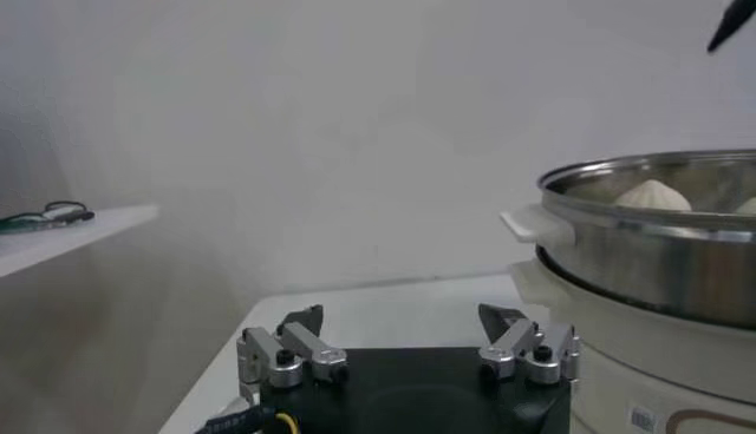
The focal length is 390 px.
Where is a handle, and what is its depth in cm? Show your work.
Position in the image: (536, 227)
Edge pixels: (506, 225), (569, 225)
Apparent size = 569 − 506 = 63 px
Real size ≈ 5.4 cm
Distance from the camera = focal length × real size ÷ apparent size = 390 × 5.4 ÷ 63 = 33.4 cm
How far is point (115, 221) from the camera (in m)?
0.55
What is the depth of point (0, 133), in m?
0.69
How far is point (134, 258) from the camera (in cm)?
73.9
